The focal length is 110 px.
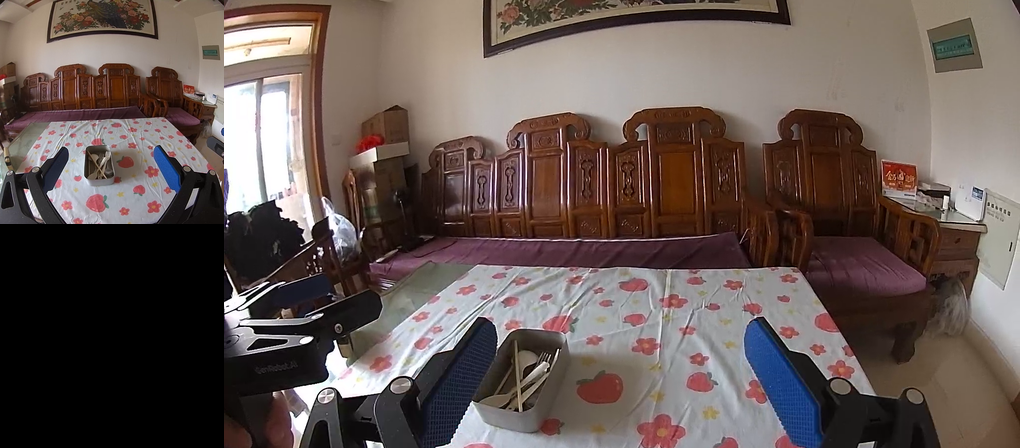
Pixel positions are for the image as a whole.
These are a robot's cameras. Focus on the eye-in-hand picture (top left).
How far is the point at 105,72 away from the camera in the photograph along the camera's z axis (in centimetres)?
145.2

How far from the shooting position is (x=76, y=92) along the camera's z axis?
57.29 inches

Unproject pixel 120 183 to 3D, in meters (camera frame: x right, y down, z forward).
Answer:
(0.034, 0.289, 0.358)

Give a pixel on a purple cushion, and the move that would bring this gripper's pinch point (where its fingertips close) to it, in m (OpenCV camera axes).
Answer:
(77, 117), offset (-0.409, 0.020, 1.076)

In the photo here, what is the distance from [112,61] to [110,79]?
0.290 meters

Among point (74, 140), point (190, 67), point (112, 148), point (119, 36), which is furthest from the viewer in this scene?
point (190, 67)

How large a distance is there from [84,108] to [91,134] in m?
0.866

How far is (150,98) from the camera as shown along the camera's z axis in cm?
109.1

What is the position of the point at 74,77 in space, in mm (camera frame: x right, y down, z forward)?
(-540, -512, 1419)

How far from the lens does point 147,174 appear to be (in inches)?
15.34

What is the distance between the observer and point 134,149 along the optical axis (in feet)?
1.813

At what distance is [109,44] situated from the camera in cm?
133.1

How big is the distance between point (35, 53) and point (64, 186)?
194.1cm

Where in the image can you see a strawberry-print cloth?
(128, 138)

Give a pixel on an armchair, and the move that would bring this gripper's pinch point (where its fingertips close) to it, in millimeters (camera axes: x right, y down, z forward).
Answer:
[180,110], offset (1037, -76, 1233)

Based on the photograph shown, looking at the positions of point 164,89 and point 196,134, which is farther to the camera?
point 164,89

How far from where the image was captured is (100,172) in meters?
0.395

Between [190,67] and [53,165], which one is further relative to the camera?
[190,67]

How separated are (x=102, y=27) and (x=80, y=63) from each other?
0.670 metres

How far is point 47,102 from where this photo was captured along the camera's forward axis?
1442mm

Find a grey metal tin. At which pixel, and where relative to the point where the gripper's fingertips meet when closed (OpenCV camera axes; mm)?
(99, 180), offset (-46, 207, 198)
